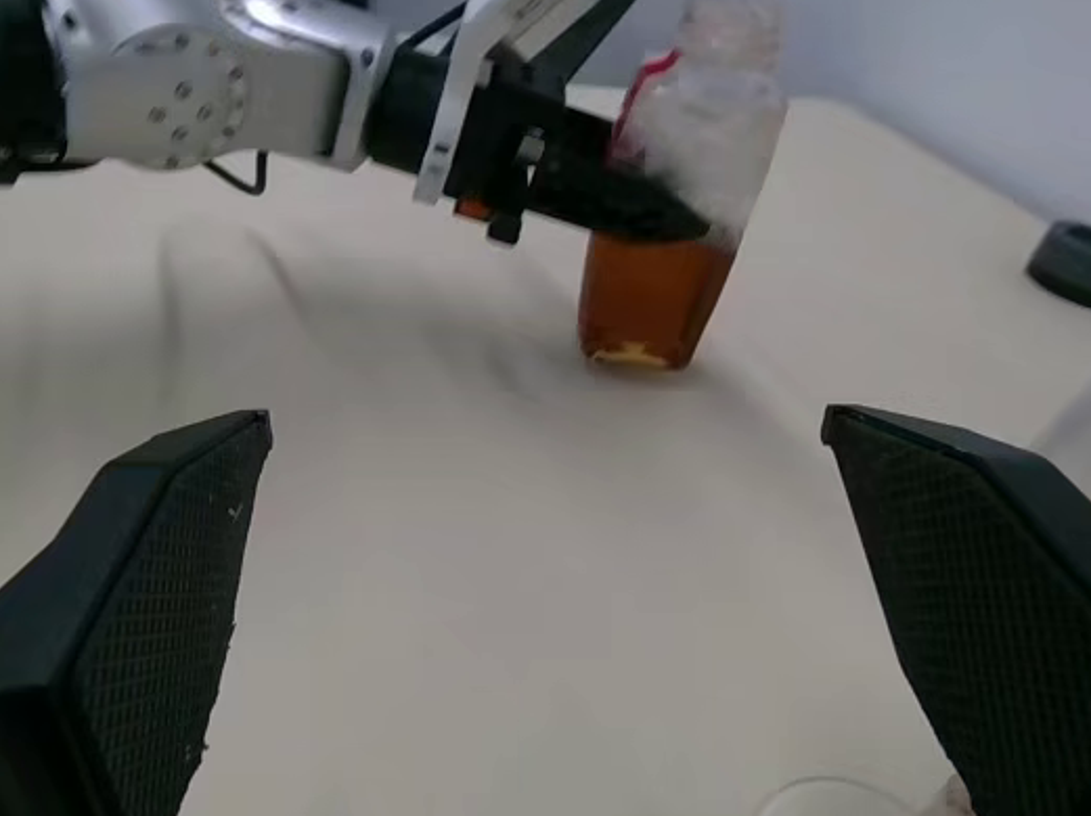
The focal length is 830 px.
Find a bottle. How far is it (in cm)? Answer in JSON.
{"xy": [702, 116], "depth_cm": 32.0}
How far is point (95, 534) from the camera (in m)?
0.067
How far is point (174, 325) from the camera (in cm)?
37.0
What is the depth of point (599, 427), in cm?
35.8
